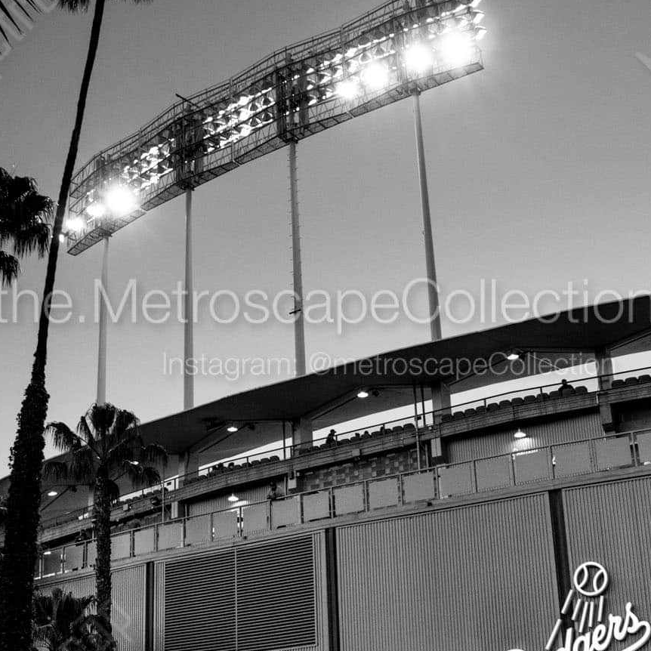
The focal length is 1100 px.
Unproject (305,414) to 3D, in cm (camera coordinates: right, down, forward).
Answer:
(-75, 336, 4169)

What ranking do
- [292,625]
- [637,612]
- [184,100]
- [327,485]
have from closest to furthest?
[637,612] < [292,625] < [327,485] < [184,100]

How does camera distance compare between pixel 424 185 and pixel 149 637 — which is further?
pixel 424 185

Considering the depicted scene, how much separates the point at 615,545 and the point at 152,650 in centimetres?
1603

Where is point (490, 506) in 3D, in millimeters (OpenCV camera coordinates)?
(4528, 4965, 29920)

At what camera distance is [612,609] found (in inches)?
1075

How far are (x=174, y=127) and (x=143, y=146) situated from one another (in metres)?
2.61

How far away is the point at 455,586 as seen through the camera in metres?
29.8

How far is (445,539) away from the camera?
30.4 metres

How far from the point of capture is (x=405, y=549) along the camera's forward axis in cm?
3102

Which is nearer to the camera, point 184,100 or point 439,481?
point 439,481

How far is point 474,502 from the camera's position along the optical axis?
30.1 m

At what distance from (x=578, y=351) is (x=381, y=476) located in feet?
26.0

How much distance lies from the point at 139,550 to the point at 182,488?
20.4 ft

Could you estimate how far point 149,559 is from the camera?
122 feet

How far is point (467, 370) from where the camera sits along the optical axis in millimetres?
37482

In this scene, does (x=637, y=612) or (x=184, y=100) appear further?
(x=184, y=100)

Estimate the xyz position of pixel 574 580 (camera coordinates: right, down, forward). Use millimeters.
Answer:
(6420, 6580, 27986)

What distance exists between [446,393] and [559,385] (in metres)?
4.42

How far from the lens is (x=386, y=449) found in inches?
1525

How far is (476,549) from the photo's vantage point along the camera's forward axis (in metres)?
29.7

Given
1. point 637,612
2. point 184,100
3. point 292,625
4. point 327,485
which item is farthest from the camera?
point 184,100

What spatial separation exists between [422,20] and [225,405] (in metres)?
20.6
